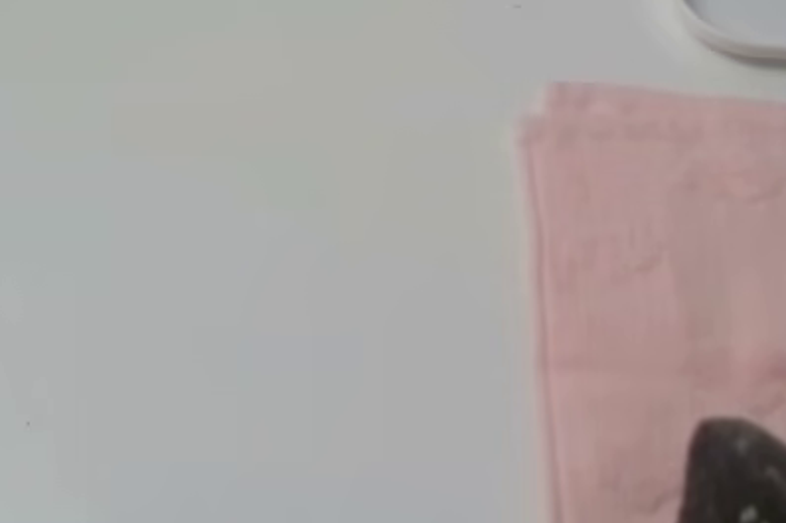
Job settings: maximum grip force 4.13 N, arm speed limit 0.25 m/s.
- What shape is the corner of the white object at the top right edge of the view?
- The visible corner is rounded.
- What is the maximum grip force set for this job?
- The maximum grip force is 4.13 N.
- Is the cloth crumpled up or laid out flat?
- It is laid out flat, with its layers neatly folded together.
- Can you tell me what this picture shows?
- A pink cloth lies on a plain whitish surface, with part of a white rounded-edged object at the top right and a dark gripper tip at the bottom right.
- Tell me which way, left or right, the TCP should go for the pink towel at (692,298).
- right
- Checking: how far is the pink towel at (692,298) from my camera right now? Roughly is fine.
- around 16 inches
